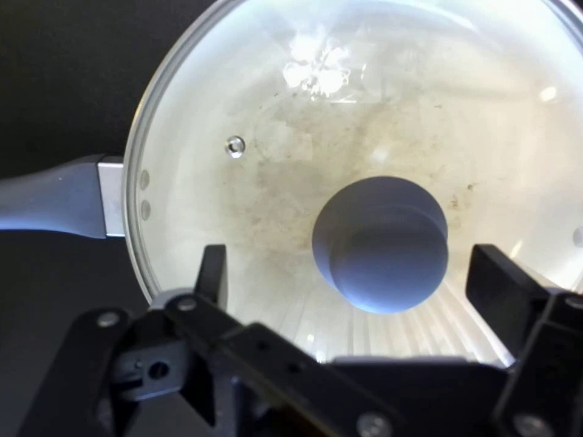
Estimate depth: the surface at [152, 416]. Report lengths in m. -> Depth: 0.377 metres.
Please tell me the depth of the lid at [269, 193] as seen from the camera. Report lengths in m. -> It's roughly 0.307 metres from the lens.
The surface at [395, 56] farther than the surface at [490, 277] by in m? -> Something like 0.129 metres.
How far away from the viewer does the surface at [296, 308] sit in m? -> Looks like 0.337 metres.
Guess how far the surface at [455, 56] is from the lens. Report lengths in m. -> Its depth is about 0.279 metres.
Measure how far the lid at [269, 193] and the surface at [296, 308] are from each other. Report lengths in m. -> That's roughly 0.092 metres.
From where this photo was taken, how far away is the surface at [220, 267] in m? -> Maybe 0.137 metres.
